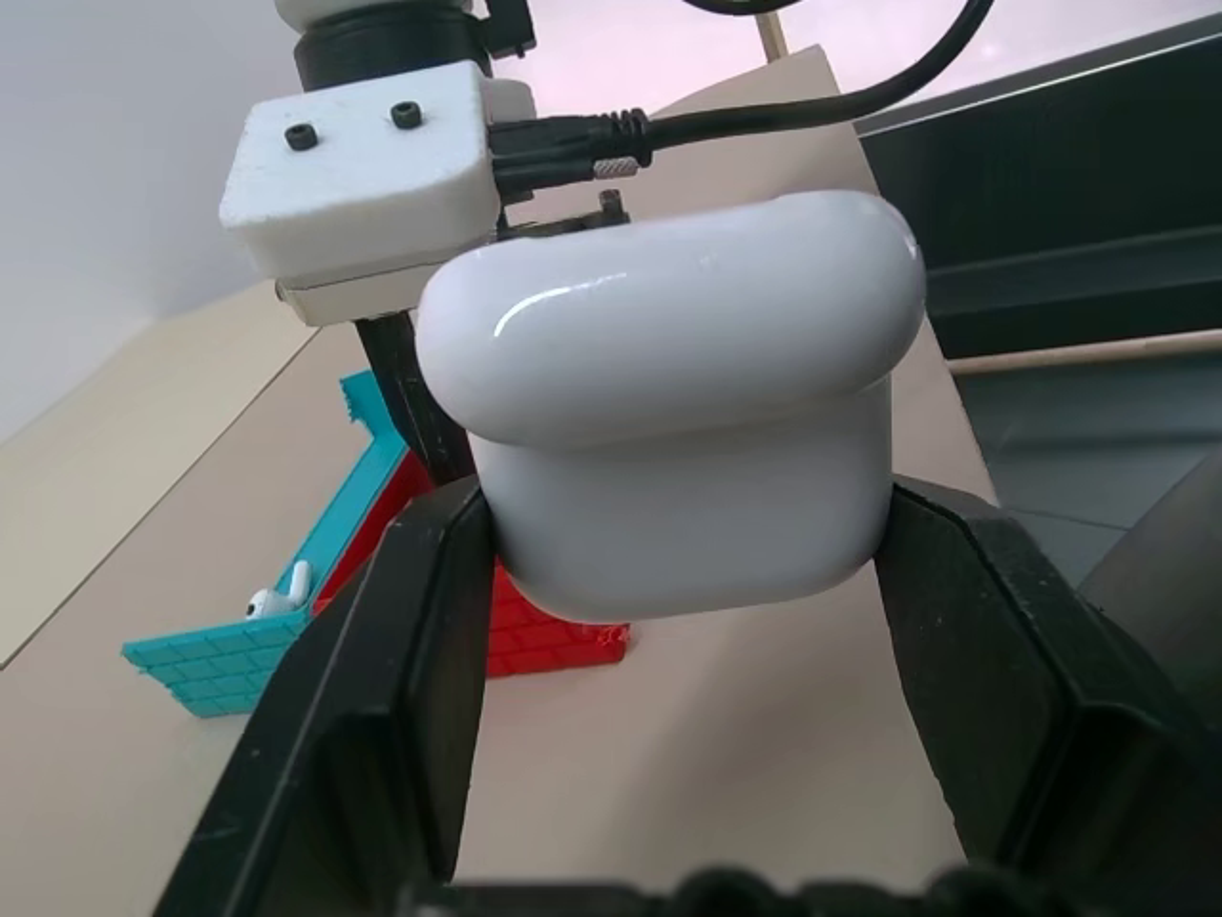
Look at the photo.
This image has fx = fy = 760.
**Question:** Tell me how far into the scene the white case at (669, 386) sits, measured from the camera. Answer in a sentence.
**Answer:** The white case at (669, 386) sits about 7.2 cm away.

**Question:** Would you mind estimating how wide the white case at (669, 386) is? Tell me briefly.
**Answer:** Somewhere near 4.6 cm.

